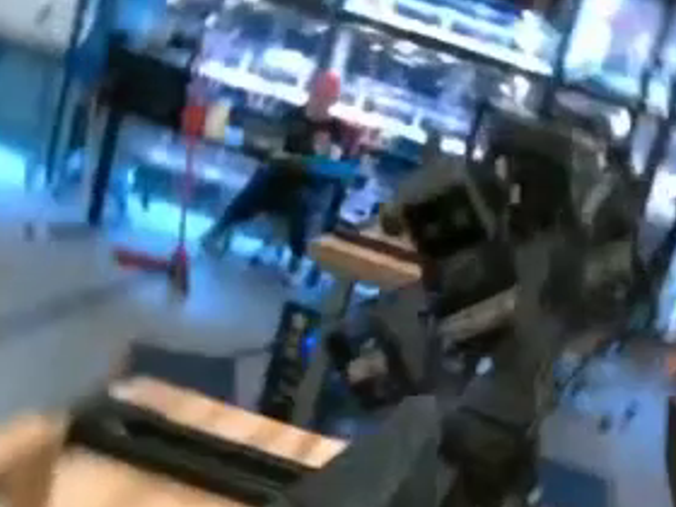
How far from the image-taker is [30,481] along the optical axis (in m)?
0.428

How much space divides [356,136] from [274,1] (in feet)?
2.987

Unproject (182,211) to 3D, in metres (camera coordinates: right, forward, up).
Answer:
(-0.910, 5.004, 0.248)

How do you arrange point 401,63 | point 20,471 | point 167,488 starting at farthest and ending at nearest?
point 401,63
point 167,488
point 20,471

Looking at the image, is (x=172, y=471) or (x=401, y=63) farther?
(x=401, y=63)

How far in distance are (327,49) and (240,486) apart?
13.910 ft

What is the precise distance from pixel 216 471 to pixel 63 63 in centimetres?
478.5

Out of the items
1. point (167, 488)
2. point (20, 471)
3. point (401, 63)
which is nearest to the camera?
point (20, 471)

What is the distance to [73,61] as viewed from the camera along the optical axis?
5.040 metres

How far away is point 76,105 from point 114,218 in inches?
27.90

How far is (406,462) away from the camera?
0.082 metres

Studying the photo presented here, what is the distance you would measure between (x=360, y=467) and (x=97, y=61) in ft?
17.197

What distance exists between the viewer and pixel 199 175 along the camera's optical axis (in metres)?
4.942

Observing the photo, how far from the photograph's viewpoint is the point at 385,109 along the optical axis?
4712mm

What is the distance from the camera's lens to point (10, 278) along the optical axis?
3.932 m

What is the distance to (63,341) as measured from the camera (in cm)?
335.7

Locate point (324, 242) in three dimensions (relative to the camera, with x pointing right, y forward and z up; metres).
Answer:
(-0.026, 2.144, 0.027)

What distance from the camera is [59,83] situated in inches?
201.72

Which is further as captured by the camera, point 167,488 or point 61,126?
point 61,126

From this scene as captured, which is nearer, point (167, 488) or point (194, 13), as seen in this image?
point (167, 488)

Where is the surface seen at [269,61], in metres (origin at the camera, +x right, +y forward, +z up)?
(-0.374, 4.787, 1.118)

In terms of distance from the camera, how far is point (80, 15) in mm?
4997

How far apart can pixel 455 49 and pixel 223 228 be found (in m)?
1.760
